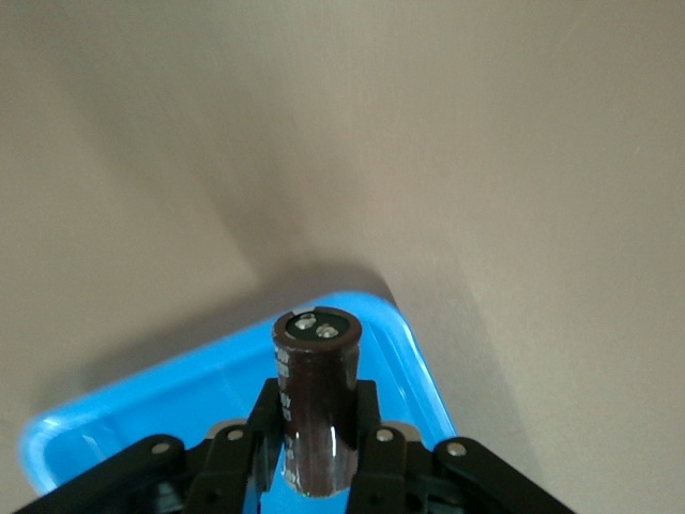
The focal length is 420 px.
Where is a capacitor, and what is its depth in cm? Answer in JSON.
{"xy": [317, 399], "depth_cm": 12.8}
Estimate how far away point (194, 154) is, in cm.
24.0
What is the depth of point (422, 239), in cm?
24.9
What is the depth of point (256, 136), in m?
0.237
